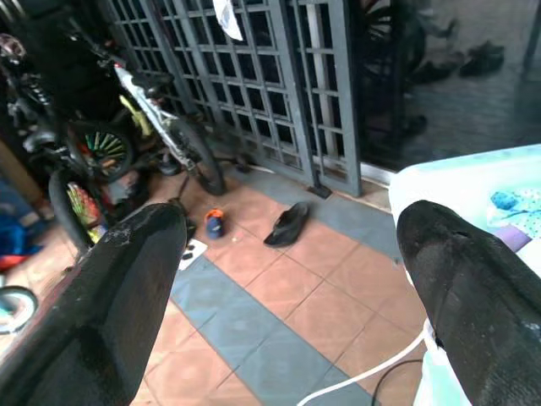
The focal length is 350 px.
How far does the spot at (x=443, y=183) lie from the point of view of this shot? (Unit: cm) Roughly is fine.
I'd say 37 cm.
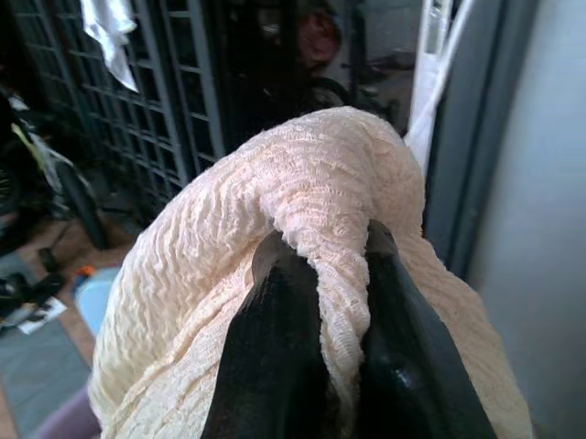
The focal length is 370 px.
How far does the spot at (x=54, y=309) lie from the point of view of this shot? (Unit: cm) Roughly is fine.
I'd say 123 cm.
